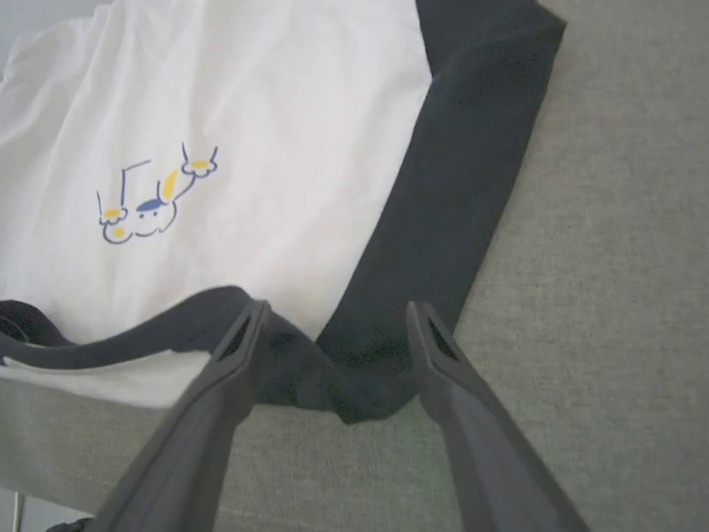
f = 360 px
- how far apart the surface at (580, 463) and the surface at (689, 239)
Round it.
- about 0.09 meters
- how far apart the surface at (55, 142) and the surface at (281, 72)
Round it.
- about 0.19 meters
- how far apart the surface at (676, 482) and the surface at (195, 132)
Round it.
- about 0.27 meters
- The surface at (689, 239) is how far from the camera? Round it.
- about 0.13 meters
